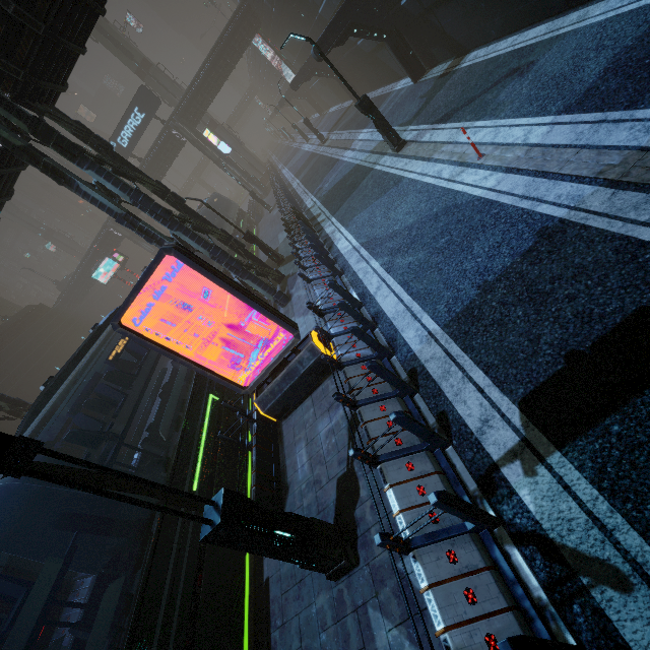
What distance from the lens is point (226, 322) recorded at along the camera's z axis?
567 inches

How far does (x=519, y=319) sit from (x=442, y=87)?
13.3 metres

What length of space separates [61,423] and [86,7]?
18428mm

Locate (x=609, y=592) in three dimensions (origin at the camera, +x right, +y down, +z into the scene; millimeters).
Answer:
(2691, 2528, 3070)

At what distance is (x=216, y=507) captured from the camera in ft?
14.1

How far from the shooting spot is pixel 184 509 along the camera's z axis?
6812 millimetres

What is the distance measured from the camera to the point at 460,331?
6.07 m

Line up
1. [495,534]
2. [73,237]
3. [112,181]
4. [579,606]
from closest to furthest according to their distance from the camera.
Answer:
1. [579,606]
2. [495,534]
3. [112,181]
4. [73,237]

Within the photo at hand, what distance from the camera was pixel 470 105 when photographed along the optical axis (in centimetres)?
1087

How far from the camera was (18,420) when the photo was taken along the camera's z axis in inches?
1118

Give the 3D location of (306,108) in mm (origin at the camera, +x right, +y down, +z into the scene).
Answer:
(-3006, -34694, 52000)

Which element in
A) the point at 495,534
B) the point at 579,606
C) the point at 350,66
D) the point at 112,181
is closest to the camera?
the point at 579,606

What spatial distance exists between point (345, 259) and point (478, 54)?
9817 millimetres

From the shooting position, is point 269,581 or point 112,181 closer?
point 269,581

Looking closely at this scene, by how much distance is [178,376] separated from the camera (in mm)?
9922

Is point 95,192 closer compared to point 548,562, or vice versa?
point 548,562

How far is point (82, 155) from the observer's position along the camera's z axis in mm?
10125

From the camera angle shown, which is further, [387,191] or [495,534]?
[387,191]

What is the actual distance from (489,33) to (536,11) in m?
2.43

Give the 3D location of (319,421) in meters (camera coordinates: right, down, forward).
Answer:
(-0.13, 2.34, 7.83)

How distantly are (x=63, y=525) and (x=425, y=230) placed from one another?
1044cm

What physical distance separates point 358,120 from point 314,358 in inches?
857

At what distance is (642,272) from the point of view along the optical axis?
14.1 ft
